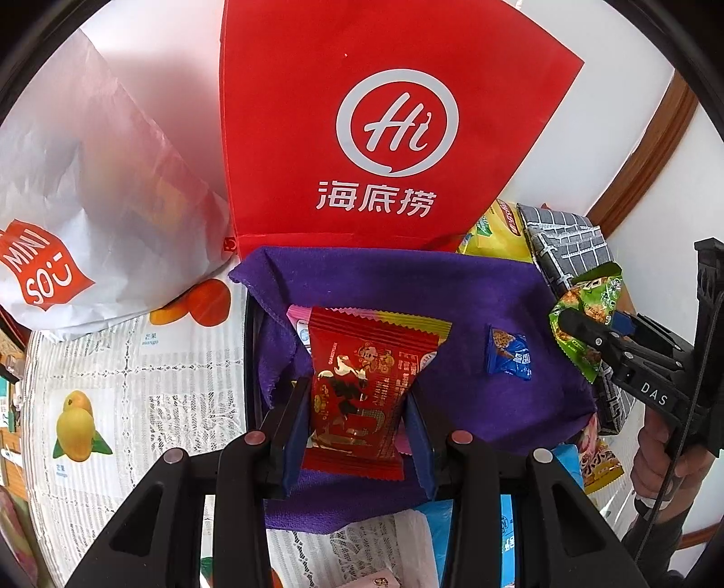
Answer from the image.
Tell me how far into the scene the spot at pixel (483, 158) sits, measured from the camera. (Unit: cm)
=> Approx. 17.4 centimeters
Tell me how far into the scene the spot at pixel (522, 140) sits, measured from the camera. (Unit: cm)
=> Approx. 15.7 centimeters
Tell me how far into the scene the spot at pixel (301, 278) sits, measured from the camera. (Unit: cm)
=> Approx. 24.0 centimeters
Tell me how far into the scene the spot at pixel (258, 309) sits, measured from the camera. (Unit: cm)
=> Approx. 20.6 centimeters
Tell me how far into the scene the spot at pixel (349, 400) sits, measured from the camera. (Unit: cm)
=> Approx. 10.3 centimeters
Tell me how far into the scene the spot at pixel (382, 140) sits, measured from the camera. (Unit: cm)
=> Approx. 15.8 centimeters
